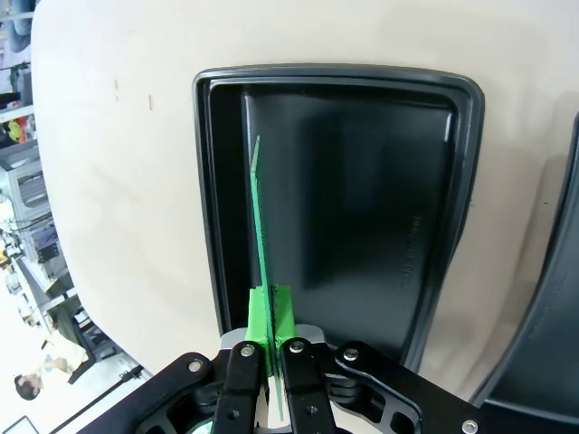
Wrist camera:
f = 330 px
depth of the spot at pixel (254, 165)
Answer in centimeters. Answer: Around 17.3 centimeters.
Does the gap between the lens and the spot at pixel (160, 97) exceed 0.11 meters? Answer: Yes
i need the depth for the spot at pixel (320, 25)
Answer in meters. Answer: Close to 0.142 meters.
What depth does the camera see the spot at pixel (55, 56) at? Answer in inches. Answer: 11.9 inches from the camera.
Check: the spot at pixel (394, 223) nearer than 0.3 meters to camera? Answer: Yes
